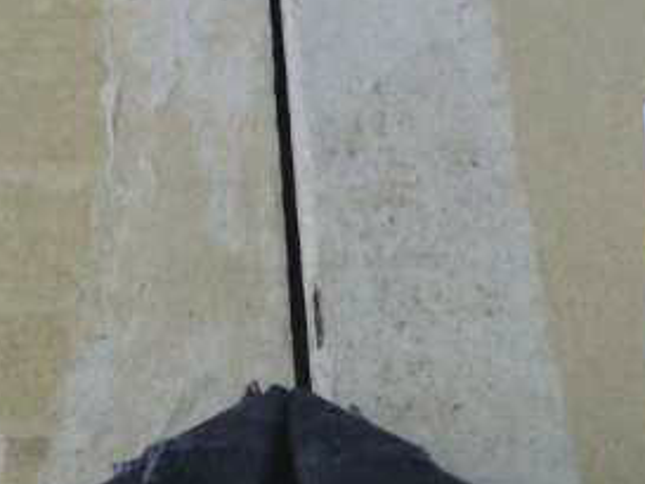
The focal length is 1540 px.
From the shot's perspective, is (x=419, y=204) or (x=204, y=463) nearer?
(x=204, y=463)

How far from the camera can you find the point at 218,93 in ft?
0.662

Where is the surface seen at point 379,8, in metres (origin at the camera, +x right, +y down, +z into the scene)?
(0.008, -0.032, 0.212)

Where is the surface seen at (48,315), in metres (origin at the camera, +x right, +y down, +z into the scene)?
(-0.032, 0.009, 0.180)

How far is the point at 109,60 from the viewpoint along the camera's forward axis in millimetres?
204

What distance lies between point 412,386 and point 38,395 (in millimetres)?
43

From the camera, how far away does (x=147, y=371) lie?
0.577ft

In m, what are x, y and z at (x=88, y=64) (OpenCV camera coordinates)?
(-0.031, -0.023, 0.203)

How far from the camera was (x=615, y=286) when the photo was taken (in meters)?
0.188

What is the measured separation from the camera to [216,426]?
145mm

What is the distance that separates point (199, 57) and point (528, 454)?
7.0 centimetres

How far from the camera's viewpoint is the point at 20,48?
204 millimetres

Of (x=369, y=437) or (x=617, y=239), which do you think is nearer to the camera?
(x=369, y=437)

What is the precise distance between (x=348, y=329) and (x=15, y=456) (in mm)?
41

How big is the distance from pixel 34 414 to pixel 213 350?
22mm

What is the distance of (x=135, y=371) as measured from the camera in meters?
0.176

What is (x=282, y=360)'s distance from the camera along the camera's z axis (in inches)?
6.99

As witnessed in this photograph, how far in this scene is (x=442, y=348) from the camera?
18.0 cm

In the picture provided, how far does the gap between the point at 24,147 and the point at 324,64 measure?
41 millimetres

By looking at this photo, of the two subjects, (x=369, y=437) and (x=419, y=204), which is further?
(x=419, y=204)

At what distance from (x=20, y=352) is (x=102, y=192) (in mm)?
25
